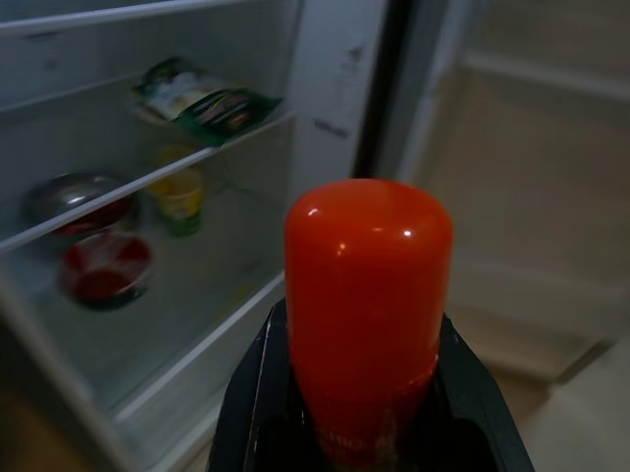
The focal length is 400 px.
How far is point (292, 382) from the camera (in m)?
0.07
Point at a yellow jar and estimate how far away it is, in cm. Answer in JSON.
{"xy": [181, 197], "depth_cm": 68.0}
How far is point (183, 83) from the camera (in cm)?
61.3
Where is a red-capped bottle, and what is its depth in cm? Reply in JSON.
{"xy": [367, 286], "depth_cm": 5.9}
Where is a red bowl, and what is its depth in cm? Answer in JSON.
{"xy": [103, 267], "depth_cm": 63.2}
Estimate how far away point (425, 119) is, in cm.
56.6
